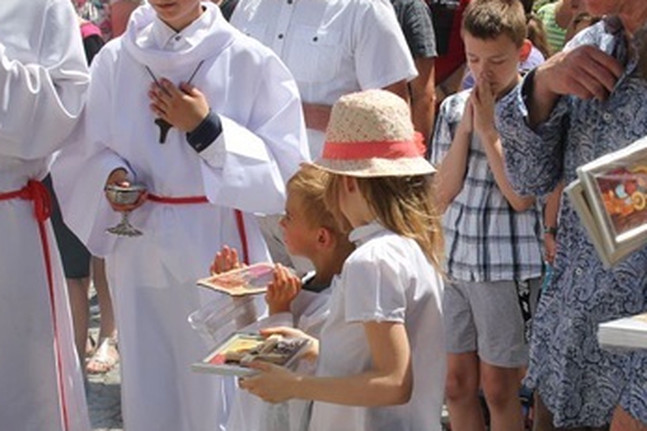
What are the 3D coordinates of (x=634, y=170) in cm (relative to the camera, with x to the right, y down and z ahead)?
(57, -8, 237)

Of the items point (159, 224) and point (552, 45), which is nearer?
point (159, 224)

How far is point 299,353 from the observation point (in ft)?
10.7

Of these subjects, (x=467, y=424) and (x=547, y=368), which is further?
(x=467, y=424)

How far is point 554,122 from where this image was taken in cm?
295

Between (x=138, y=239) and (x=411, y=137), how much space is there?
148 centimetres

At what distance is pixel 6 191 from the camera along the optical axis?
474cm

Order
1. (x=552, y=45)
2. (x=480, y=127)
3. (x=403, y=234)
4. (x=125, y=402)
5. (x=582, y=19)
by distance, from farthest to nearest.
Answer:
(x=552, y=45)
(x=582, y=19)
(x=125, y=402)
(x=480, y=127)
(x=403, y=234)

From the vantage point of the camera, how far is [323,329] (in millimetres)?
3370

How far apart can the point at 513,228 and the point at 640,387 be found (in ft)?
8.20

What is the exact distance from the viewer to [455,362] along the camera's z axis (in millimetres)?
5288

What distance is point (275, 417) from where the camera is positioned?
3.56 metres

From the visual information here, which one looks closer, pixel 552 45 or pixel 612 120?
pixel 612 120

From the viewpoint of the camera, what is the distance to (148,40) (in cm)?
459

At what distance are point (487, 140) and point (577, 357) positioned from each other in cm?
128

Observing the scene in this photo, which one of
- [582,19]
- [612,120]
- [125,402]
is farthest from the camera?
[582,19]

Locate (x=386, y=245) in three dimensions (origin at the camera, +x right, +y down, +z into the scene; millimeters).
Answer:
(157, 74, 3262)

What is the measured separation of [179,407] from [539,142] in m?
2.13

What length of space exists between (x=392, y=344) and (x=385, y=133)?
1.82 ft

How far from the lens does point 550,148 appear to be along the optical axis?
117 inches

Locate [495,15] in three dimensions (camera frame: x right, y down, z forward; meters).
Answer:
(0.62, -0.73, 4.77)

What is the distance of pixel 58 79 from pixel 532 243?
190 centimetres

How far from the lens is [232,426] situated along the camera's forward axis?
3.72 m
